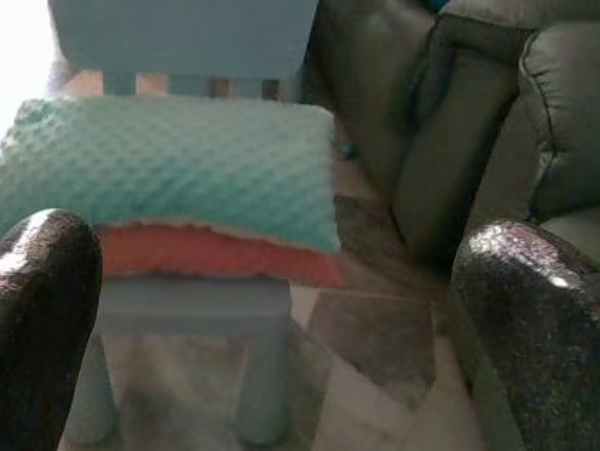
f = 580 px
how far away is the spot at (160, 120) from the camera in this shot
70.0 cm
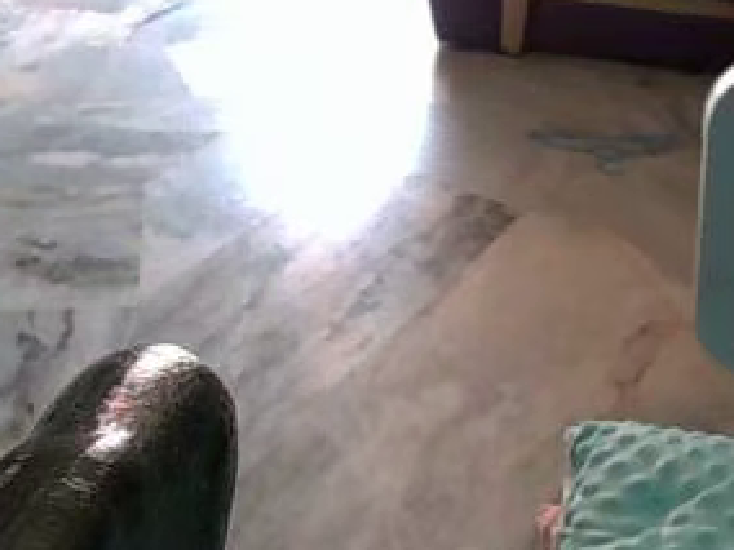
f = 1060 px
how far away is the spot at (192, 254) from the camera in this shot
152.4 cm
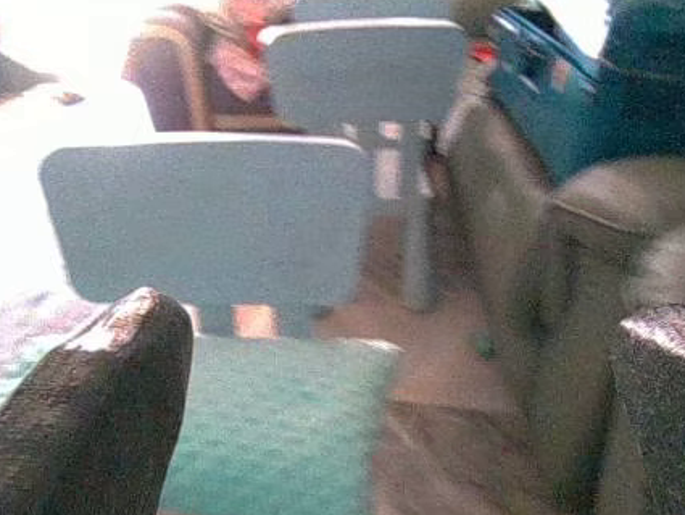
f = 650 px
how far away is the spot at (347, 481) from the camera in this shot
57.3 cm
